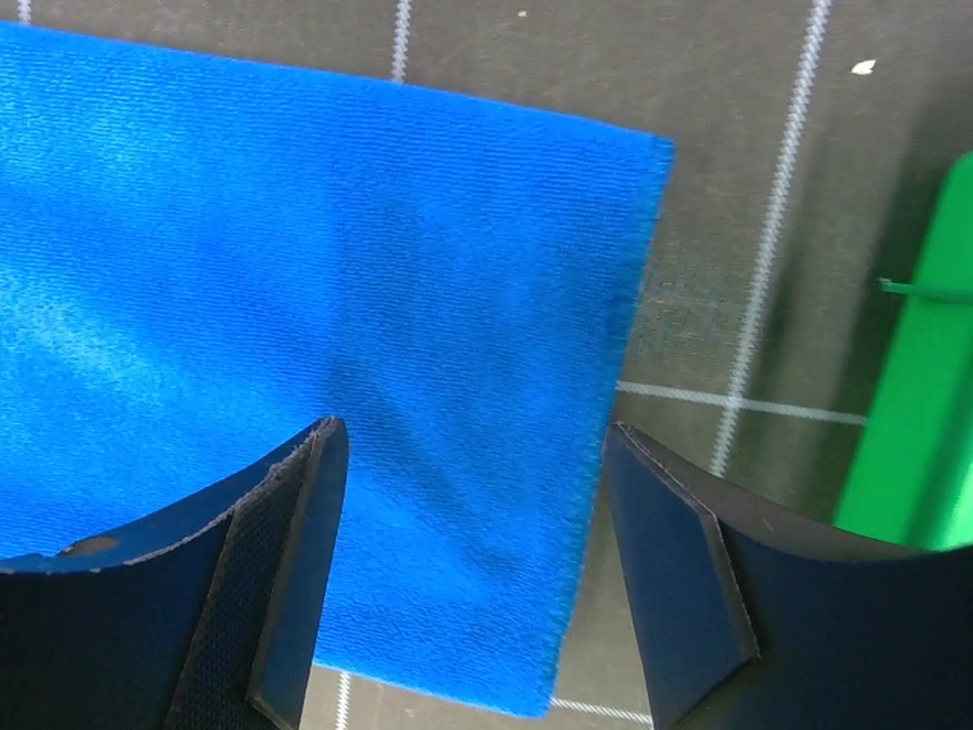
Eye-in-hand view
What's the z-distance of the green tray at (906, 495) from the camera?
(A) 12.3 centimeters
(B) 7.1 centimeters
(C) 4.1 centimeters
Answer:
(A)
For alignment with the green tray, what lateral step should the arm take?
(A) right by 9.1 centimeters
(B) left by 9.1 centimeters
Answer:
(A)
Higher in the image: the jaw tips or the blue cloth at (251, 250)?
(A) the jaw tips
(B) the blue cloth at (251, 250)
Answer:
(B)
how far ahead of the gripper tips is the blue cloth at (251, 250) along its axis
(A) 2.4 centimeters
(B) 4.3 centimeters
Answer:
(B)
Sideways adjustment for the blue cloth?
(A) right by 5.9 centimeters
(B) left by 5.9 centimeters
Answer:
(B)
